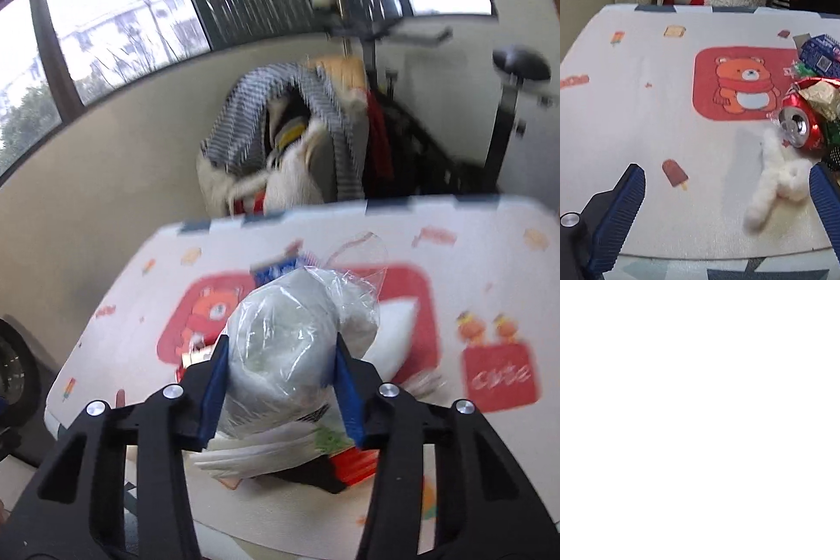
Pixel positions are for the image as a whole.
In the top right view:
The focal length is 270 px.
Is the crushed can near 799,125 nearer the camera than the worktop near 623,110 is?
Yes.
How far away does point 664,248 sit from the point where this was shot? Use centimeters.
~25.0 cm.
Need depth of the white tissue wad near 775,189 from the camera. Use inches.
~11.0 in.
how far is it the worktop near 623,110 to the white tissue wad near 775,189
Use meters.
~0.226 m.
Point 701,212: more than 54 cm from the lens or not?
No.
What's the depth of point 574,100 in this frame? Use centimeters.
~37.6 cm.
